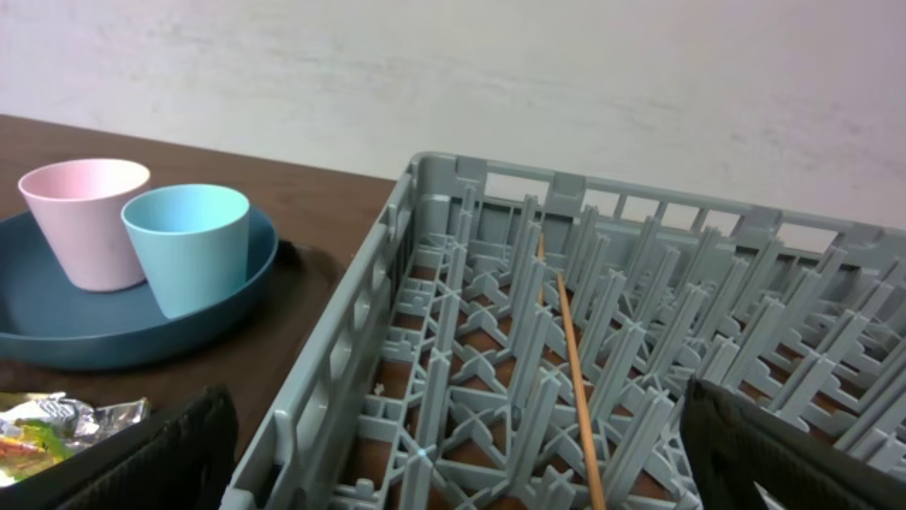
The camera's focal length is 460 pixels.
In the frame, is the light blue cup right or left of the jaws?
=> Left.
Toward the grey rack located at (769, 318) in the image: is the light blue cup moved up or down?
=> Down.
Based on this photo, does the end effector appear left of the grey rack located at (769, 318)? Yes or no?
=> Yes.
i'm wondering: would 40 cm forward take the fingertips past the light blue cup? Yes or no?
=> Yes.
